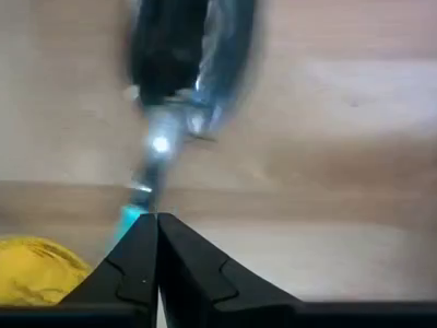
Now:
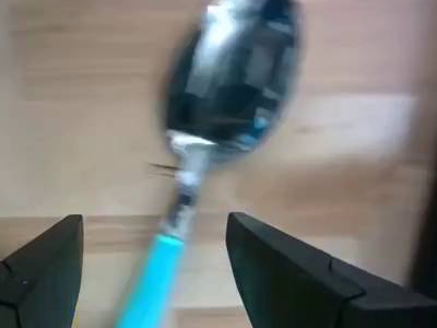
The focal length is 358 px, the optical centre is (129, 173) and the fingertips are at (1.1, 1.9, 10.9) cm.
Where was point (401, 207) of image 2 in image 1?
out of view
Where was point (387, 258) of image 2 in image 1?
[432, 252]
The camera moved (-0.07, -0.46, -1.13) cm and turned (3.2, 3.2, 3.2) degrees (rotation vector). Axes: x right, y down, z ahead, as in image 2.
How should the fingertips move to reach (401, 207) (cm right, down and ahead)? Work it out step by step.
Match in image 1: out of view, so can't triangulate
Depth by eye ≈ 13.8 cm
Right of the camera ≈ 10.7 cm
Down from the camera ≈ 1.3 cm
Offset = (right, down, depth) - fingertips = (10.7, 1.3, 13.8) - (1.1, 1.9, 10.9) = (9.6, -0.6, 2.9) cm
Would closing now pinch that exact spot? no
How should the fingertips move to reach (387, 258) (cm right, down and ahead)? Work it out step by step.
Match in image 1: (432, 252)
Lens distortion: small
With the camera's turn undone = (432, 252) rotated by (-3.2, -3.2, -3.2) degrees = (407, 253)
Shift in x = 407 - 387 = 20 px
Pixels from centre = 407 - 129 = 278 px
Depth = (focal length * move right - pixels from centre * move ahead) / shift = (358 * (-0.07) - 278 * (-1.13)) / 20 = (-25.06 - (-314.14)) / 20 = 289.08 / 20 = 14.5 cm
Right of the camera = (x - centre x) * depth / focal length = (387 - 129) * 14.5 / 358 = 10.4 cm
Down from the camera = (y - centre y) * depth / focal length = (258 - 173) * 14.5 / 358 = 3.4 cm
Offset = (right, down, depth) - fingertips = (10.4, 3.4, 14.5) - (1.1, 1.9, 10.9) = (9.3, 1.5, 3.6) cm
Would closing now pinch that exact spot? no
